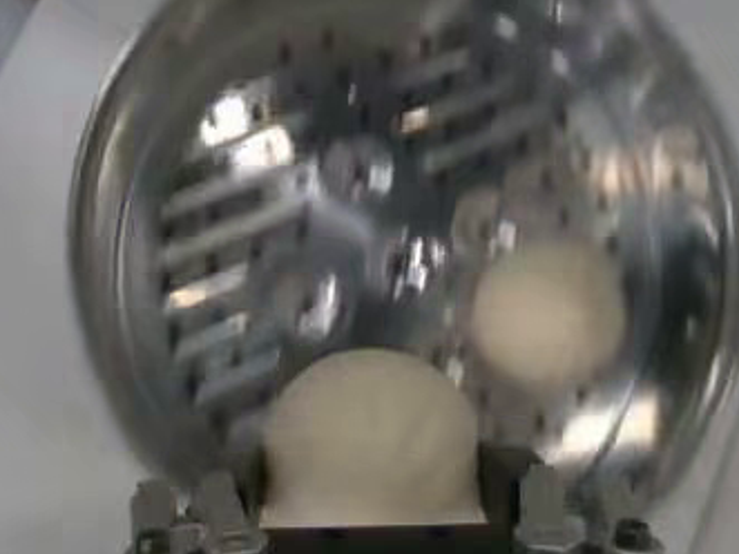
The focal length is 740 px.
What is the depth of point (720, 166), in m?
0.34
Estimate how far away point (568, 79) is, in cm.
39.1
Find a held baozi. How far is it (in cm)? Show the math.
Pixel: (373, 438)
Edges: (265, 439), (477, 435)
Size in pixels = sqrt((477 - 265)**2 + (439 - 435)**2) = 212 px
True size ~ 6.8 cm
Distance = focal length * true size / size in pixels = 740 * 6.8 / 212 = 23.7 cm
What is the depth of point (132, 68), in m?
0.31
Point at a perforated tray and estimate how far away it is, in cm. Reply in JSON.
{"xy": [304, 260], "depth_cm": 37.8}
